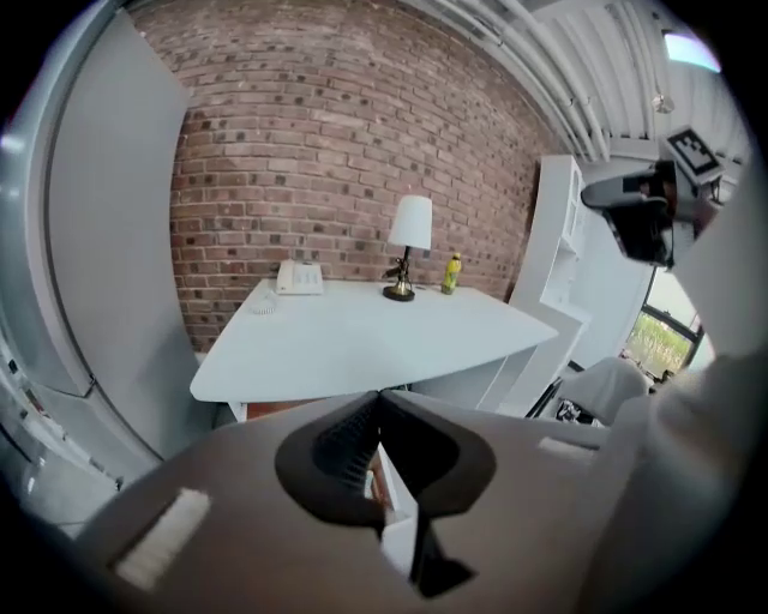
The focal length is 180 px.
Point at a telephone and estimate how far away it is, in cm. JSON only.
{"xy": [297, 278], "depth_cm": 60.6}
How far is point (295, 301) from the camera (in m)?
0.533
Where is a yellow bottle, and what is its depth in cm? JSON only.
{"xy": [454, 265], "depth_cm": 81.7}
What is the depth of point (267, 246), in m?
0.641
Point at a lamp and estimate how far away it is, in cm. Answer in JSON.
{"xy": [412, 227], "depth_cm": 57.1}
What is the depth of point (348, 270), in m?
0.817
